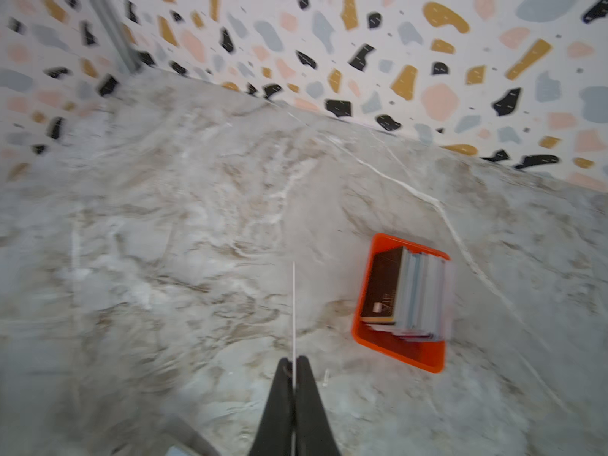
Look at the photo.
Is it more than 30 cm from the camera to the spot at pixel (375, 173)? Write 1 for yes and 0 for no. 1
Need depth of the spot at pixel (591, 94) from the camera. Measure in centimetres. It's about 35 cm away.
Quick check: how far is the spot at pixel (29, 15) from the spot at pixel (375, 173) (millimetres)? Best guess: 678 mm.
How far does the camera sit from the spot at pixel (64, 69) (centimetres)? Approximately 51 cm.
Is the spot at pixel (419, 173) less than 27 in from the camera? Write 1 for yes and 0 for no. 1
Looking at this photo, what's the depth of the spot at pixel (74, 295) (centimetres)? The spot at pixel (74, 295) sits about 34 cm away.
